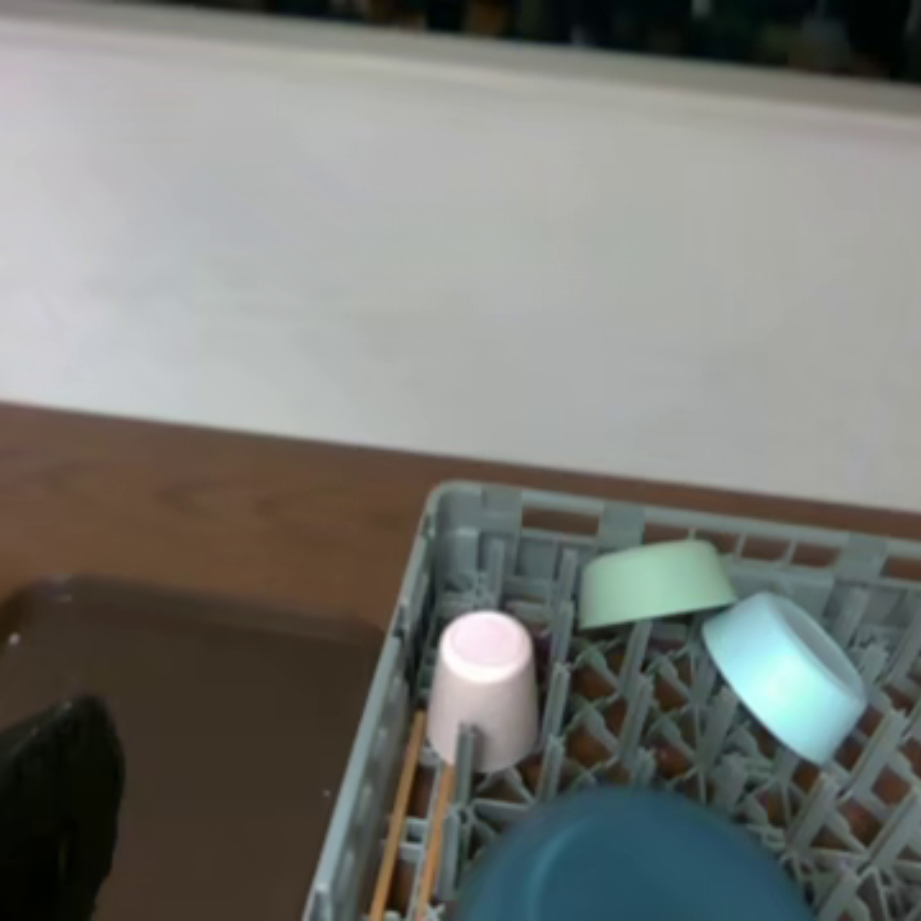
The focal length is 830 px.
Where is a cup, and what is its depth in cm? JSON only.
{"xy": [484, 692], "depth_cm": 49.6}
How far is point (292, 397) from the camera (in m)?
0.81
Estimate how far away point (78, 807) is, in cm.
8.7
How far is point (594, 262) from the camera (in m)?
0.71
